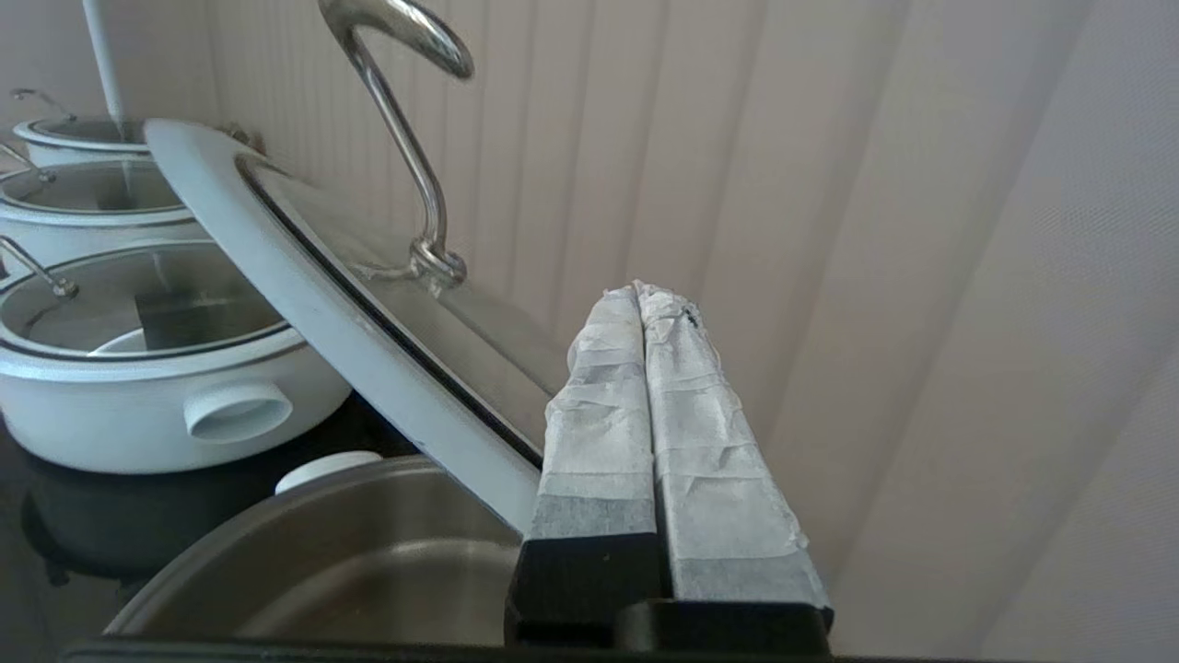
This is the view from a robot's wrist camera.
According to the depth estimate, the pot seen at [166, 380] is 459 millimetres from the camera.
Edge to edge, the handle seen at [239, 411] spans 49 millimetres.
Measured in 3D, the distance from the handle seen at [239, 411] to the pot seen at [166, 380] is 59 millimetres.
